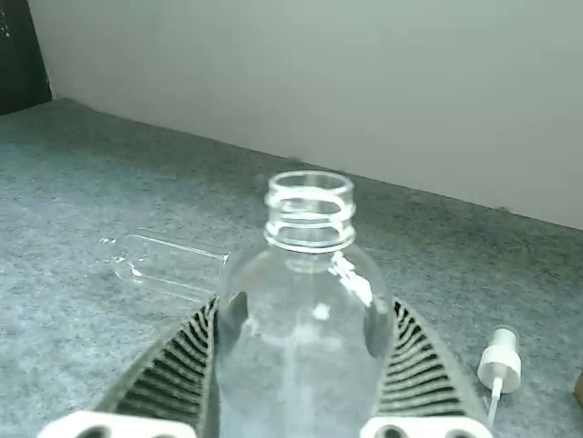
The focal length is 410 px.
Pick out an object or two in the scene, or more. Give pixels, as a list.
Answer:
- upright clear bottle [305,311]

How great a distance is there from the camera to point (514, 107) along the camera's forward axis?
389 mm

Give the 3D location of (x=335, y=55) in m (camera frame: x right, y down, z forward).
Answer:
(0.036, -0.177, 0.442)

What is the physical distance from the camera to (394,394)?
89 millimetres

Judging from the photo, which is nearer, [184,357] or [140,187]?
[184,357]

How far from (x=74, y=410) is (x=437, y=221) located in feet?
1.105

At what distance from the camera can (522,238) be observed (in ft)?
1.284

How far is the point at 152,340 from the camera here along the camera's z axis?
0.891 feet

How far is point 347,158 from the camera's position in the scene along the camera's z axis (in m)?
0.493

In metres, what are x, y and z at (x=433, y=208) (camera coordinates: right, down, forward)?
(0.138, -0.012, 0.433)

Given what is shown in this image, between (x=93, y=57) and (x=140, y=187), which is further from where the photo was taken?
(x=93, y=57)

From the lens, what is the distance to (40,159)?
0.508 meters

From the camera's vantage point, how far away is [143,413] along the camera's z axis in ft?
0.252

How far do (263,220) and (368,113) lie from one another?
0.562 ft

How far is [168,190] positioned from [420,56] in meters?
0.295

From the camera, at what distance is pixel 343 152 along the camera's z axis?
0.493m

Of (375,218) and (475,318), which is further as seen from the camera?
(375,218)

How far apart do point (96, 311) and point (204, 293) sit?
7.5 centimetres
